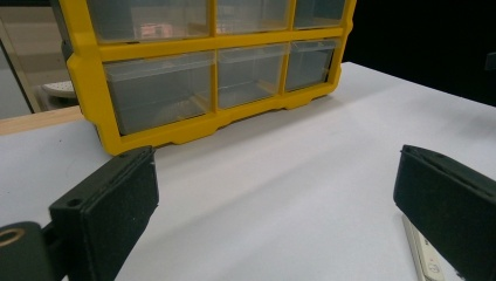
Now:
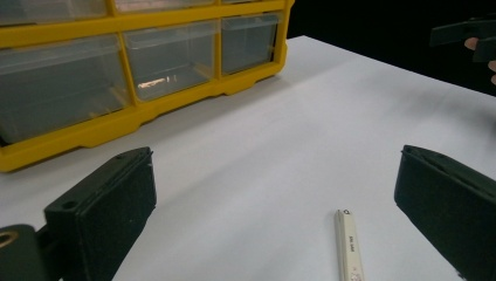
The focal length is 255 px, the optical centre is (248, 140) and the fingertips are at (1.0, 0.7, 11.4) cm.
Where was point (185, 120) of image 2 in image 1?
[252, 128]
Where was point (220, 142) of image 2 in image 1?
[287, 148]
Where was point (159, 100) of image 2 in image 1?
[233, 108]
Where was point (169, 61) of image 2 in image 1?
[235, 78]
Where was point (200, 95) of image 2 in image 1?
[266, 107]
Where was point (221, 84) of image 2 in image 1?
[283, 99]
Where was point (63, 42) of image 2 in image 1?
[176, 55]
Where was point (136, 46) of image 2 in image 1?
[227, 61]
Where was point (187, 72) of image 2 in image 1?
[252, 87]
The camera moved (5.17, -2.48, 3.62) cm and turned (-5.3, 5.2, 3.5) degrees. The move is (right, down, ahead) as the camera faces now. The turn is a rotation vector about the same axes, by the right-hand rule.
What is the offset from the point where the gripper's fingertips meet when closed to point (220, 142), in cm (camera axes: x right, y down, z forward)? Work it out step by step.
In image 1: (287, 148)
Lens distortion: small
Without the rotation = (287, 148) rotated by (5.3, -5.2, -3.5) degrees = (263, 123)
Shift in x = 263 - 220 = 43 px
Pixels from centre = 263 - 248 = 15 px
Depth = (focal length × move right - pixels from centre × move ahead) / shift = (255 × 5.17 - 15 × 3.62) / 43 = (1318.35 - 54.3) / 43 = 1264.05 / 43 = 29.4 cm
Right of the camera = (x - centre x) × depth / focal length = (220 - 248) × 29.4 / 255 = -3.2 cm
Down from the camera = (y - centre y) × depth / focal length = (142 - 140) × 29.4 / 255 = 0.2 cm
Offset = (right, down, depth) - fingertips = (-3.2, 0.2, 29.4) - (1.0, 0.7, 11.4) = (-4.2, -0.5, 18.0) cm
Would closing now pinch that exact spot? no
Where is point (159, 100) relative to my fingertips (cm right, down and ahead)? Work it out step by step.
In image 1: (233, 108)
Lens distortion: small
Without the rotation = (233, 108) rotated by (5.3, -5.2, -3.5) degrees = (206, 85)
Shift in x = 206 - 159 = 47 px
Pixels from centre = 206 - 248 = -42 px
Depth = (focal length × move right - pixels from centre × move ahead) / shift = (255 × 5.17 - (-42) × 3.62) / 47 = (1318.35 - (-152.04)) / 47 = 1470.39 / 47 = 31.3 cm
Right of the camera = (x - centre x) × depth / focal length = (159 - 248) × 31.3 / 255 = -10.9 cm
Down from the camera = (y - centre y) × depth / focal length = (100 - 140) × 31.3 / 255 = -4.9 cm
Offset = (right, down, depth) - fingertips = (-10.9, -4.9, 31.3) - (1.0, 0.7, 11.4) = (-11.9, -5.6, 19.9) cm
Would closing now pinch that exact spot? no
